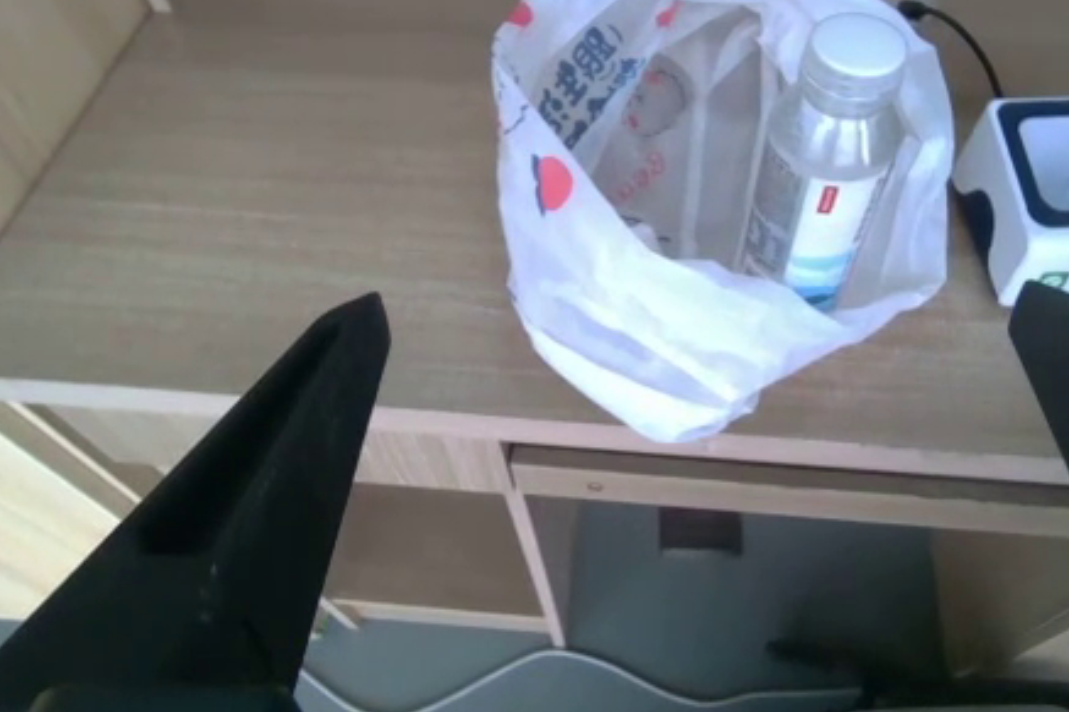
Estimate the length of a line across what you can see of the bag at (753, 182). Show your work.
Physical size ≈ 25.7 cm
Endpoints: (501, 196), (948, 172)
Size in pixels = √((948 − 501)² + (196 − 172)²) = 448 px
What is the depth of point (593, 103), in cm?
51.6
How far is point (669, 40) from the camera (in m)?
0.559
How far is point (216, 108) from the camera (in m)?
0.563
